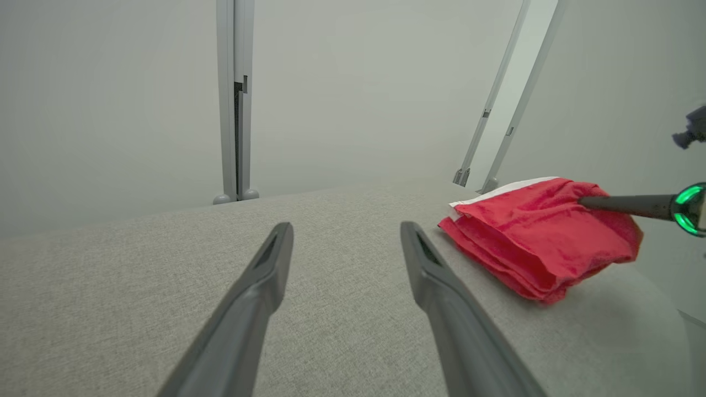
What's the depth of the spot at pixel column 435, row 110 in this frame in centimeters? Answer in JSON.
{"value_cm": 93.2}
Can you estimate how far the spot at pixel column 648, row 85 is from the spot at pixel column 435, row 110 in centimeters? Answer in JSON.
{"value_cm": 55.7}
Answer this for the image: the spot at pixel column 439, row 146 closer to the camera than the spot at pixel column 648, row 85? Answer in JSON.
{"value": false}
